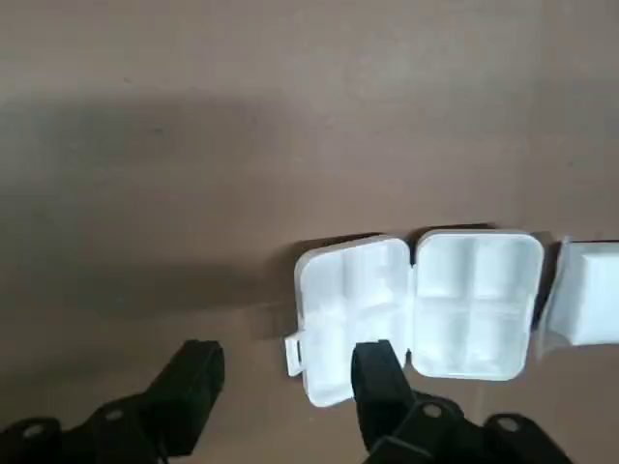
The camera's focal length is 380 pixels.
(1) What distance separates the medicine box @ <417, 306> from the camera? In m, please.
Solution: Around 0.25 metres
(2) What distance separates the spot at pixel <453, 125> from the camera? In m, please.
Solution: Around 0.23 metres
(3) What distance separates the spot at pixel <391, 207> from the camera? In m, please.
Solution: Around 0.24 metres
